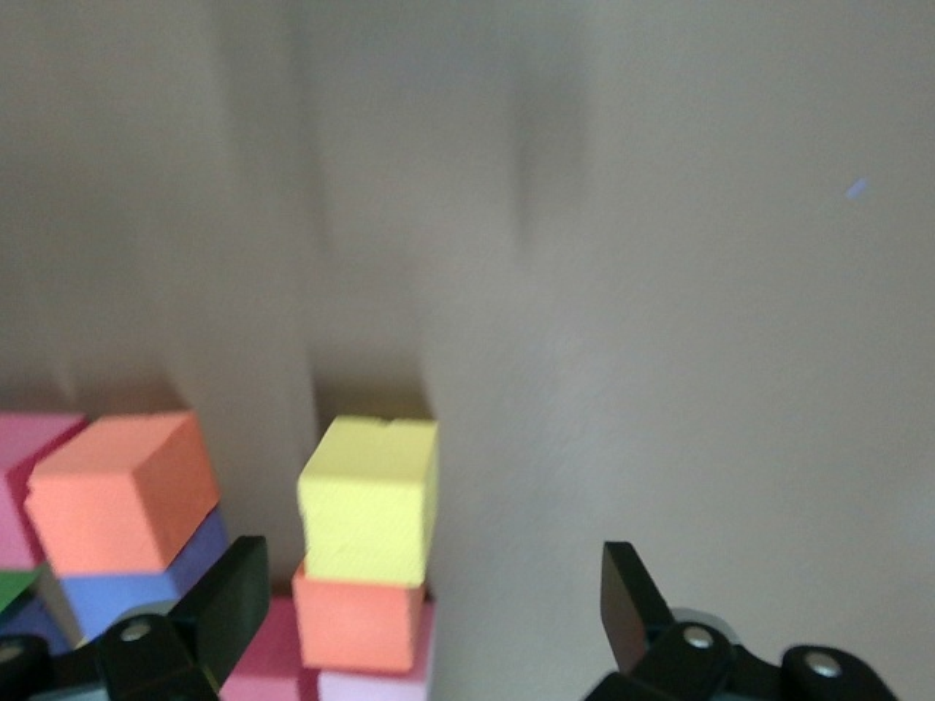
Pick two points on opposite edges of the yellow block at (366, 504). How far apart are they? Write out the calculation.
Real span ≈ 8.4 cm
Endpoints: (362, 582), (371, 419)
Apparent span = √((371 − 362)² + (582 − 419)²) = 163 px
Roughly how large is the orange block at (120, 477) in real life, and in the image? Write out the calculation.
Real span ≈ 8.7 cm
Endpoints: (116, 416), (127, 571)
Apparent span = √((127 − 116)² + (571 − 416)²) = 155 px
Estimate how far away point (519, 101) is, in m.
0.26
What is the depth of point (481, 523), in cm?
34.1
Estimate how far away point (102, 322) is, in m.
0.30
